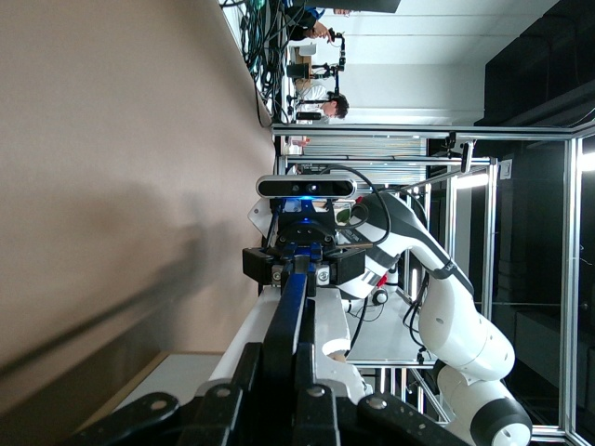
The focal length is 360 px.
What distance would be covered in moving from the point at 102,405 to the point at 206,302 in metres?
0.29

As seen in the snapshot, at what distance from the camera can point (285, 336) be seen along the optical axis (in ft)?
0.48

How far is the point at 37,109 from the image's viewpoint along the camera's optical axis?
0.22 metres

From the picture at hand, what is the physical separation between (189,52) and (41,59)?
0.29m

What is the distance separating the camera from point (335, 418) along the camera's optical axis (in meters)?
0.10

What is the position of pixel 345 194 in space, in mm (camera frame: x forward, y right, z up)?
(372, 46, 33)

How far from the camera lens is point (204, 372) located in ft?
1.17

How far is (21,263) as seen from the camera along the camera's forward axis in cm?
20.8

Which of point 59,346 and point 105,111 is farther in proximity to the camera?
point 105,111

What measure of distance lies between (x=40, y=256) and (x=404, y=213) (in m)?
0.54

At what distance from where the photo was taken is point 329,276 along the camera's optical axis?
309 millimetres

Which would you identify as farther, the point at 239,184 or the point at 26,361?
the point at 239,184

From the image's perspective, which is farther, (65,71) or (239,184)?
(239,184)

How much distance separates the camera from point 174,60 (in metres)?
0.43

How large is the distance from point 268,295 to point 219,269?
0.42 metres

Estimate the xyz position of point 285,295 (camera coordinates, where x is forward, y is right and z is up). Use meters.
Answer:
(0.195, -0.008, -0.037)

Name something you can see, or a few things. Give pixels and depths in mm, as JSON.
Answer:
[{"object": "handle", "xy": [288, 297], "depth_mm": 190}]

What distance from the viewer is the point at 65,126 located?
243 mm
